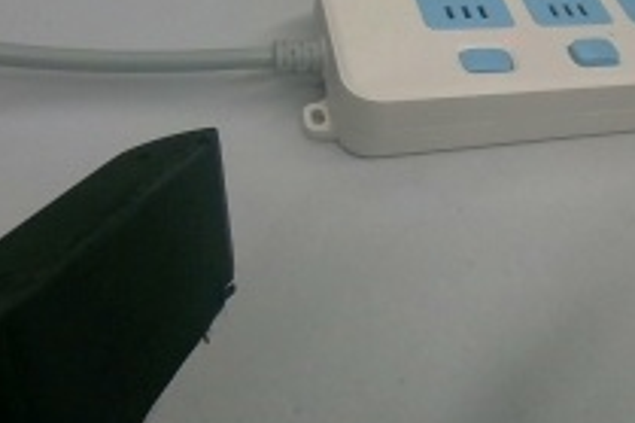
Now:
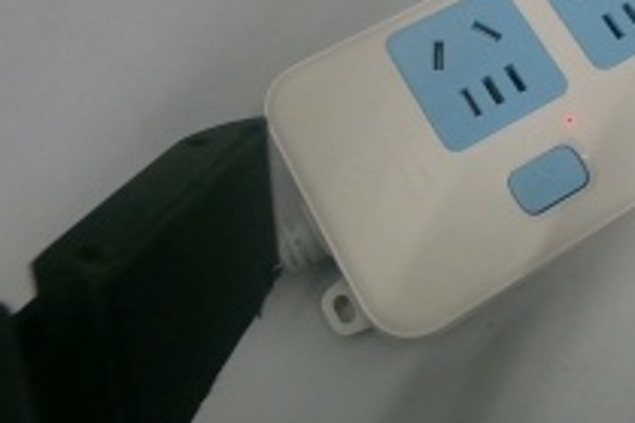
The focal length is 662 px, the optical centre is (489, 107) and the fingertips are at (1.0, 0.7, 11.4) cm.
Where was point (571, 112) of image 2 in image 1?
[513, 37]
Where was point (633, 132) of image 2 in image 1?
[549, 58]
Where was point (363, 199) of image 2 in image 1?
[363, 30]
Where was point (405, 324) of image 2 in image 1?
[367, 92]
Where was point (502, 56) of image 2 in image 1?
[478, 1]
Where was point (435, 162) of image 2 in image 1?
[416, 29]
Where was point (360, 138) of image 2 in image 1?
[373, 5]
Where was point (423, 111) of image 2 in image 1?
[418, 6]
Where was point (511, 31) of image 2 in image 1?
out of view
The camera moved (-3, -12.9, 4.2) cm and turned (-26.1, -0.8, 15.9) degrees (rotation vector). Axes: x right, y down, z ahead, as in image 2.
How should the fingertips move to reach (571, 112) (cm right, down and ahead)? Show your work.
Match in image 1: (513, 37)
Lens distortion: small
Without the rotation = (513, 37) rotated by (26.1, 0.8, -15.9) degrees = (456, -311)
Shift in y = -311 - 112 = -423 px
Pixels from centre = -311 - 107 = -418 px
Depth = (focal length · move down - pixels from centre · move ahead) / shift = (662 · (-12.9) - (-418) · 4.2) / (-423) = (-8539.8 - (-1755.6)) / (-423) = -6784.2 / (-423) = 16.0 cm
Right of the camera = (x - centre x) · depth / focal length = (571 - 489) · 16.0 / 662 = 2.0 cm
Down from the camera = (y - centre y) · depth / focal length = (112 - 107) · 16.0 / 662 = 0.1 cm
From the fingertips = (right, down, depth) - fingertips = (2.0, 0.1, 16.0) - (1.0, 0.7, 11.4) = (1.0, -0.6, 4.6) cm
Between the fingers? no
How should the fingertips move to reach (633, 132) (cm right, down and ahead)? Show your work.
Match in image 1: (549, 58)
Lens distortion: small
Without the rotation = (549, 58) rotated by (26.1, 0.8, -15.9) degrees = (504, -296)
Shift in y = -296 - 132 = -428 px
Pixels from centre = -296 - 107 = -403 px
Depth = (focal length · move down - pixels from centre · move ahead) / shift = (662 · (-12.9) - (-403) · 4.2) / (-428) = (-8539.8 - (-1692.6)) / (-428) = -6847.2 / (-428) = 16.0 cm
Right of the camera = (x - centre x) · depth / focal length = (633 - 489) · 16.0 / 662 = 3.5 cm
Down from the camera = (y - centre y) · depth / focal length = (132 - 107) · 16.0 / 662 = 0.6 cm
From the fingertips = (right, down, depth) - fingertips = (3.5, 0.6, 16.0) - (1.0, 0.7, 11.4) = (2.5, -0.1, 4.6) cm
Between the fingers? no
